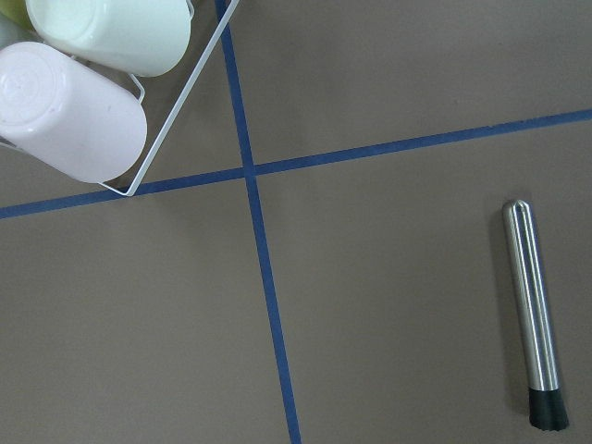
Input: What's the distance from my viewpoint to the spot at column 104, row 87 in centimeters? No need to be exact.
Output: 27 cm
Input: What's the distance from my viewpoint to the spot at column 191, row 271 in centimeters? No need to be exact.
Output: 40 cm
Input: What's the distance from my viewpoint to the spot at column 152, row 281 in centimeters? No need to be exact.
Output: 40 cm
